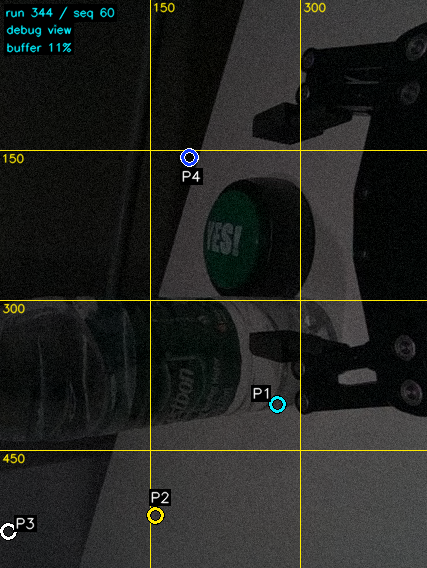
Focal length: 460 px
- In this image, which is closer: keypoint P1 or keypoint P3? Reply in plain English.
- Comparing keypoint P1 and keypoint P3, the smaller distance from the camera belongs to keypoint P1.
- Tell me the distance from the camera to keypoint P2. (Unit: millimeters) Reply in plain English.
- The photo places keypoint P2 at a depth of 469 mm.
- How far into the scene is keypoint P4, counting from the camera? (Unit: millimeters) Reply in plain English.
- The camera sees keypoint P4 at a depth of 938 mm.
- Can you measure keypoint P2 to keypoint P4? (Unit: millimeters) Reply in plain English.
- The distance from keypoint P2 to keypoint P4 is 686 mm.
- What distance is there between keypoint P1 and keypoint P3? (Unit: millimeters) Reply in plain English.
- A string stretched from keypoint P1 to keypoint P3 would measure 546 mm.
